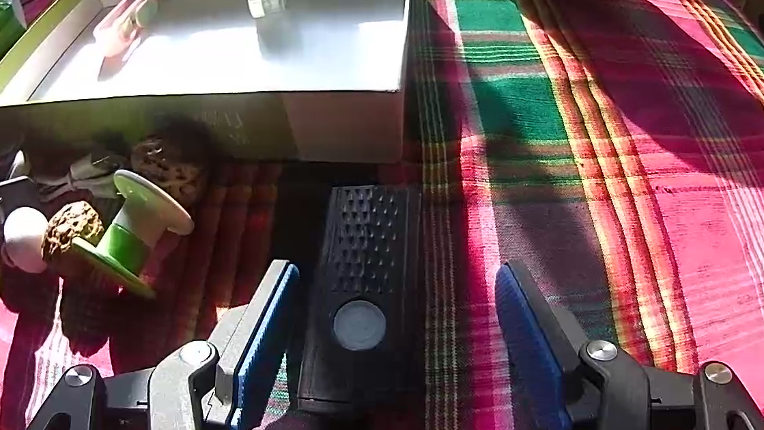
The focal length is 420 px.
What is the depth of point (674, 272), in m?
0.120
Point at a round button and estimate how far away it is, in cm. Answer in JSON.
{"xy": [356, 323], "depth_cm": 10.2}
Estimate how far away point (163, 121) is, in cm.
13.8
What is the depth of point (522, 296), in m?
0.095
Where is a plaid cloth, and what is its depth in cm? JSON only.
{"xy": [603, 128], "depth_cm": 16.3}
